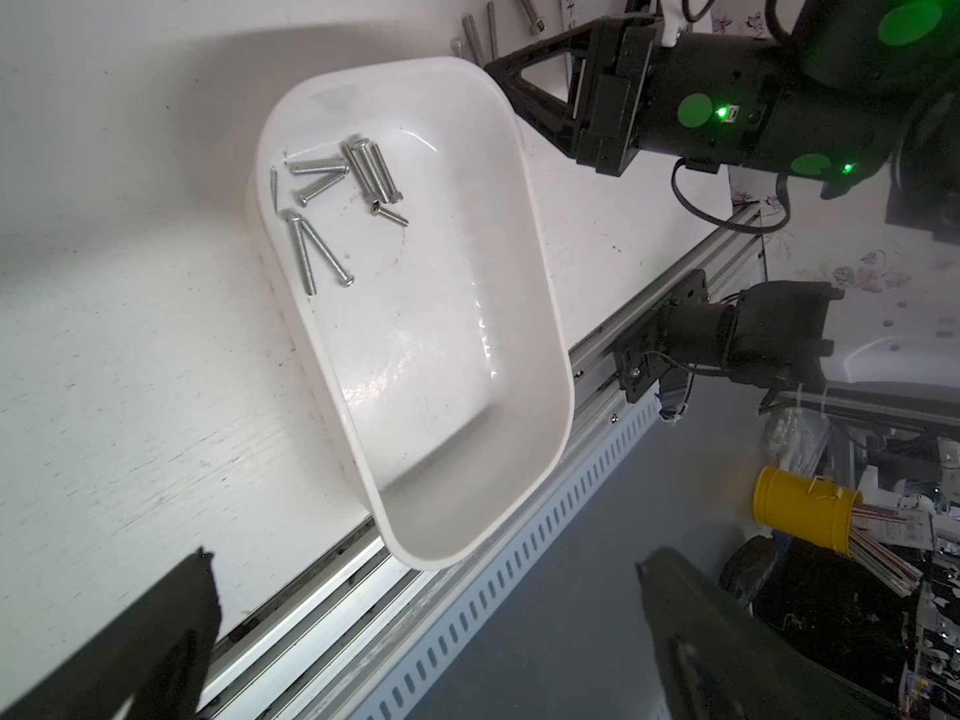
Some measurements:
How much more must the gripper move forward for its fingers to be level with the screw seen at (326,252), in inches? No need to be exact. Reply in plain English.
Something like 7 inches.
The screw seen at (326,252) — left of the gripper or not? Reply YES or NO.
YES
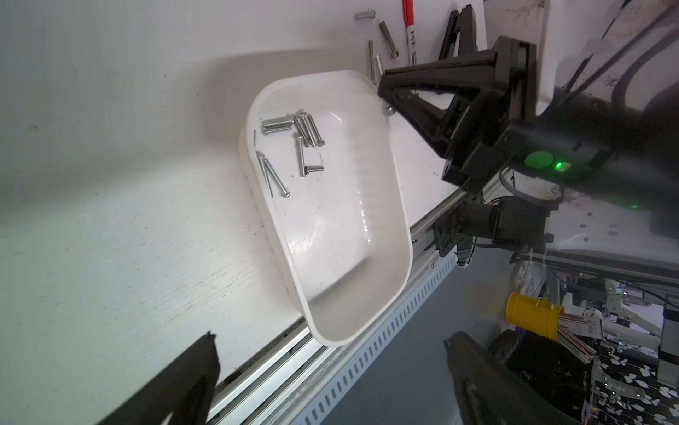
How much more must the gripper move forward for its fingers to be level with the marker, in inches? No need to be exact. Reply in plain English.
Something like 15 inches.
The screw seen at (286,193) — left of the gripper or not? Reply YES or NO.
YES
